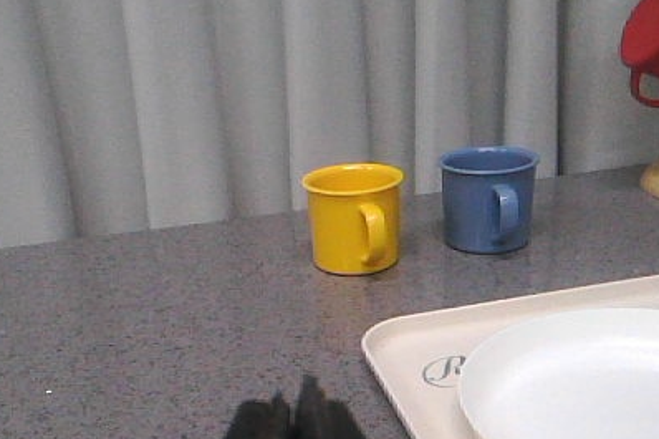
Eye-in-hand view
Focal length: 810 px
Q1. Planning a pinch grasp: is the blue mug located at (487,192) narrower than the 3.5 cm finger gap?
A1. nope

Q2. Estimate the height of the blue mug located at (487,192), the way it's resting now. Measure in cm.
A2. approximately 6.9 cm

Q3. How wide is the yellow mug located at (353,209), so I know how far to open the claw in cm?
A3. approximately 6.9 cm

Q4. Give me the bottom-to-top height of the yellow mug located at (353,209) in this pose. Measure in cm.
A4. approximately 6.9 cm

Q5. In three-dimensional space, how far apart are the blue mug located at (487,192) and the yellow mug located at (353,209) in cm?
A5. approximately 10.7 cm

